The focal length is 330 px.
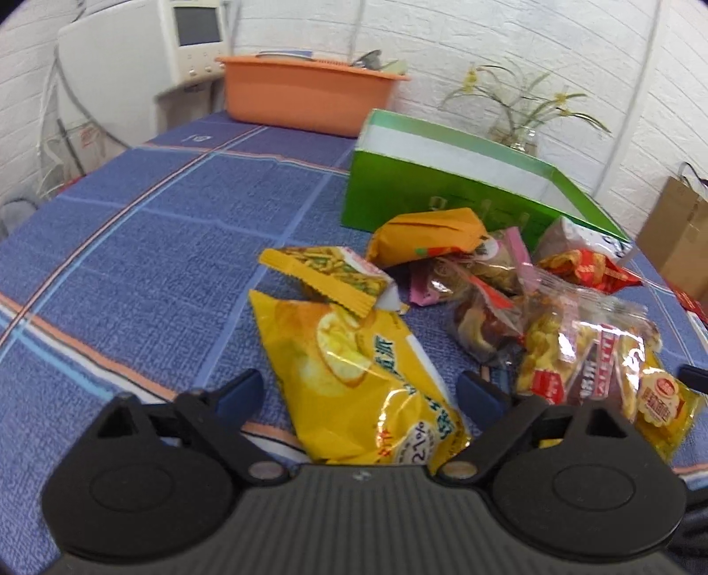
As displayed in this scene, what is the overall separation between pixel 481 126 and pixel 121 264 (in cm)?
69.9

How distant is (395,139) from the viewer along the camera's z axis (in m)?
0.396

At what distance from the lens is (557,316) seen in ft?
0.442

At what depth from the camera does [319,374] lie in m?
0.121

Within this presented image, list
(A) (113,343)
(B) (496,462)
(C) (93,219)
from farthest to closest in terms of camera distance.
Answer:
(C) (93,219) → (A) (113,343) → (B) (496,462)

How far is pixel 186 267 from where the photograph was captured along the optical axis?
198mm

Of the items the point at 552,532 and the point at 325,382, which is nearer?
the point at 552,532

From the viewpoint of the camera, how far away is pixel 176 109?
20.44 inches

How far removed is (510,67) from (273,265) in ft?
2.232

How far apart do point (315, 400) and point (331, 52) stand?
0.718 m

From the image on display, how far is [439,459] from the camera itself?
0.110 meters

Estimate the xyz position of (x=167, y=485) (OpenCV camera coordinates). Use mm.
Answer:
(-38, 37, 47)

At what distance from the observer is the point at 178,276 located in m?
0.190

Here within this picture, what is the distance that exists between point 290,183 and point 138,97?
1.568 ft

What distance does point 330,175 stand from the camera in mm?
344

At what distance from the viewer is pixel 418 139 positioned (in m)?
0.393

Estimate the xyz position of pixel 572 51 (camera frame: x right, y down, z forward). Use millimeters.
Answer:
(445, -521, 451)

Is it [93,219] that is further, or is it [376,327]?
[93,219]

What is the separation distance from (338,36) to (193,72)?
0.308 metres

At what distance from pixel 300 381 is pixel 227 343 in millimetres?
64

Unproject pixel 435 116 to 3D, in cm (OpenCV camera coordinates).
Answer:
(15.2, -38.3, 62.8)

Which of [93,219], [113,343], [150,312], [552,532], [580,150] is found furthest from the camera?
[580,150]

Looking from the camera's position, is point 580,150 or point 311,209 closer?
point 311,209
